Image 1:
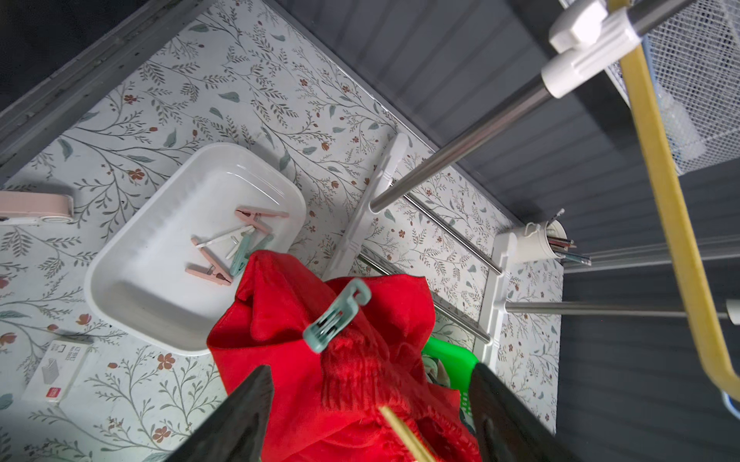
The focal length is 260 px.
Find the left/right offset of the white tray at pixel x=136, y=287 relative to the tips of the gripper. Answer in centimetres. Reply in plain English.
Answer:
About 29.3 cm left.
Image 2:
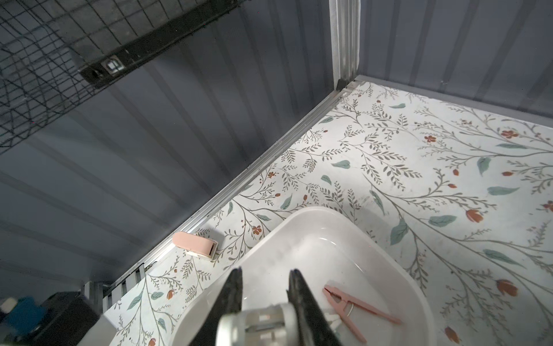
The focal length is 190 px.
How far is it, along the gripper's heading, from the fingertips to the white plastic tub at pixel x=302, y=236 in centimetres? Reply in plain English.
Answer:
13.0 cm more.
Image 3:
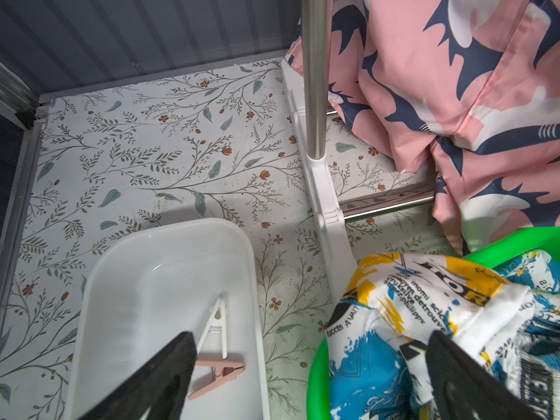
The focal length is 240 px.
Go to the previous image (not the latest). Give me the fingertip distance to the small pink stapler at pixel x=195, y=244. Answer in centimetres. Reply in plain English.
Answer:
My estimate: 23.0 cm.
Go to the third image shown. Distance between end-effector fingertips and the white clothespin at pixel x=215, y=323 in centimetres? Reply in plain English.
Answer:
I estimate 20.6 cm.
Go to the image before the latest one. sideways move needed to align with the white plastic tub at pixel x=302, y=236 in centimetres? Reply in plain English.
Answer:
4.4 cm right, more or less.
